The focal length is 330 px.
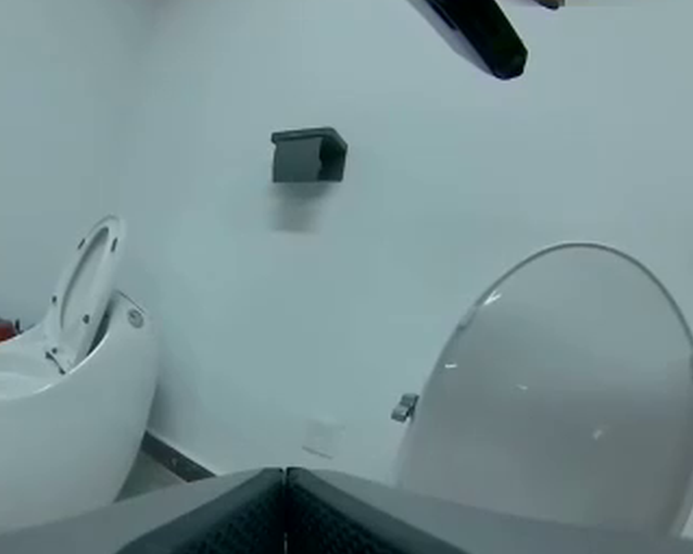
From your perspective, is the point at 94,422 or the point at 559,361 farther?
the point at 94,422

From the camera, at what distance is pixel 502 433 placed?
0.386 m

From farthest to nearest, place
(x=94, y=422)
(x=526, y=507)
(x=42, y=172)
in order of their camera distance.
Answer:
1. (x=42, y=172)
2. (x=94, y=422)
3. (x=526, y=507)

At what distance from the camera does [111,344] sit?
2.115 feet

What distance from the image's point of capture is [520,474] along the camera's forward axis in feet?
1.199

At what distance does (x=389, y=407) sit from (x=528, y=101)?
84.9 cm

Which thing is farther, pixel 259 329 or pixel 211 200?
pixel 211 200

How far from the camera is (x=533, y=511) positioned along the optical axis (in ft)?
1.140

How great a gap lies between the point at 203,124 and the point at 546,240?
1176mm

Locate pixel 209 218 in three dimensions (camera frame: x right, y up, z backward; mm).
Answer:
(-460, 209, -1056)

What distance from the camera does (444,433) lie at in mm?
402

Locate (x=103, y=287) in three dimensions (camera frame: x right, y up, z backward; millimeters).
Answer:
(-574, -16, -652)

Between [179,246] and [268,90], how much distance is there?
2.085 feet

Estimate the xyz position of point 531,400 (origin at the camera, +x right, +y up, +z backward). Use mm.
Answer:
(242, -152, -390)

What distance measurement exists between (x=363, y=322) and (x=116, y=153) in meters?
1.463

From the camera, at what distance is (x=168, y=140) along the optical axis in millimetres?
1195

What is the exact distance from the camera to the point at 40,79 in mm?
960

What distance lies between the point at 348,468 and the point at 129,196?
1.379m

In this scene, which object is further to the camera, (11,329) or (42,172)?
(42,172)

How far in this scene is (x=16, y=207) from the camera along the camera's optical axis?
0.947m

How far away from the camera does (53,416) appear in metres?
0.495

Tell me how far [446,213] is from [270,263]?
501mm

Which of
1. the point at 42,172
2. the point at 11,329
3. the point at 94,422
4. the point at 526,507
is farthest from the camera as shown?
the point at 42,172
